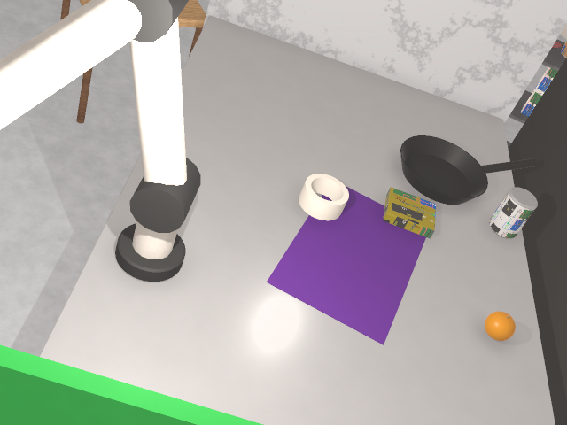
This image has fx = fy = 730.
Seen from the camera, of the spot at pixel 90,217 and the can at 513,212 the further one is the spot at pixel 90,217.
Looking at the spot at pixel 104,287 and the box at 409,212, the camera sits closer to the spot at pixel 104,287.
Straight-line distance, the pan at 448,170 to the spot at pixel 296,274: 2.1 ft.
Along the optical axis, the pan at 448,170 is offset behind the spot at pixel 296,274 by 1.5 ft.
In camera coordinates, the spot at pixel 3,83 has a depth of 3.1 ft.
The distance between the lens and the spot at pixel 168,235 is 4.3 ft.
